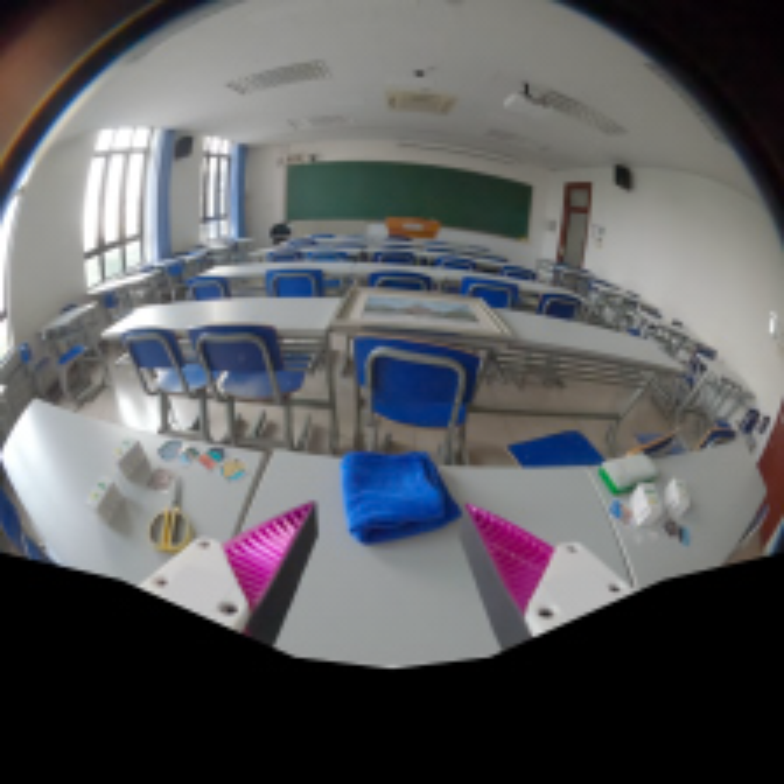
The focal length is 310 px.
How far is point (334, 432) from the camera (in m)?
1.58
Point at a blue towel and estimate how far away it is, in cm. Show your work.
Location: (386, 495)
Opposite edges: (344, 499), (445, 490)
Span in pixels = √((445 - 344)² + (499 - 490)²) = 101 px
Real span ≈ 14.0 cm
Distance = focal length · real span / span in pixels = 310 · 14.0 / 101 = 43.0 cm
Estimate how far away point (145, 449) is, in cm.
45.4
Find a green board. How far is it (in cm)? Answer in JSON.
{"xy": [316, 190], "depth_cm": 547.3}
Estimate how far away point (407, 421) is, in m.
1.11
